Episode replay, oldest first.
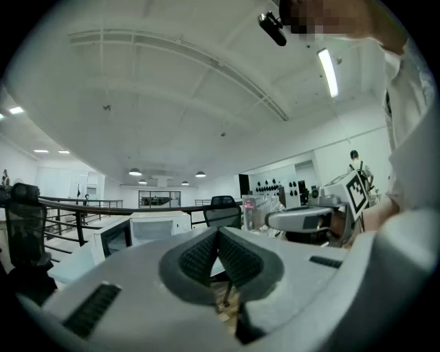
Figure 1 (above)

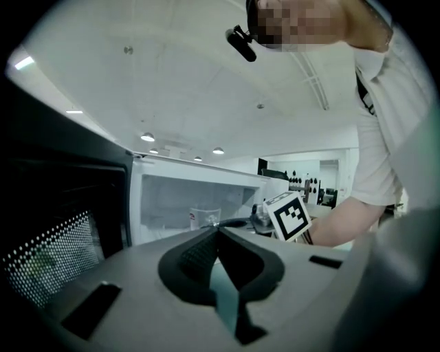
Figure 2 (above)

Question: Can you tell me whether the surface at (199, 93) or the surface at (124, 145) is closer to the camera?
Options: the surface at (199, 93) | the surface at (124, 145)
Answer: the surface at (199, 93)

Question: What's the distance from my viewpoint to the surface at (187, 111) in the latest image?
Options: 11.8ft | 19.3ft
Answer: 11.8ft

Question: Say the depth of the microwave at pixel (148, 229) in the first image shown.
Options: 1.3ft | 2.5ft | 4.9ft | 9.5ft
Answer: 2.5ft

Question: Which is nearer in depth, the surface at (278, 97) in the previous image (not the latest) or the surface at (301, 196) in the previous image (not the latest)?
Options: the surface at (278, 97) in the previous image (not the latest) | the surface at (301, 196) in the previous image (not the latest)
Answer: the surface at (278, 97) in the previous image (not the latest)

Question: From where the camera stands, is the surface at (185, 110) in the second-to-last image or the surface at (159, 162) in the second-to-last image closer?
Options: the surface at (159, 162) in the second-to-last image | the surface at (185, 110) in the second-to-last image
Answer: the surface at (185, 110) in the second-to-last image

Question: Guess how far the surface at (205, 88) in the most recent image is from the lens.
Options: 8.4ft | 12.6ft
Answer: 8.4ft

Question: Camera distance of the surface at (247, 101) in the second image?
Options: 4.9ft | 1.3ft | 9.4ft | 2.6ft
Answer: 9.4ft

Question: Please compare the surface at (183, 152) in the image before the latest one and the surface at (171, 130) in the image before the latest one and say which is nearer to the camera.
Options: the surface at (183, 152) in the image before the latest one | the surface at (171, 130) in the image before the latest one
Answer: the surface at (171, 130) in the image before the latest one

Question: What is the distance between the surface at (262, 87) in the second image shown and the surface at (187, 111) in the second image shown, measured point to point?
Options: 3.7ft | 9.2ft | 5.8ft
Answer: 9.2ft

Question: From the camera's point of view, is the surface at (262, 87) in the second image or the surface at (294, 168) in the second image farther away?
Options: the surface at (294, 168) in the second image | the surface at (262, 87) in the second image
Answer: the surface at (294, 168) in the second image

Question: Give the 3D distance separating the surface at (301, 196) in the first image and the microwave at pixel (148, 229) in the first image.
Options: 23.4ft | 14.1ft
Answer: 23.4ft

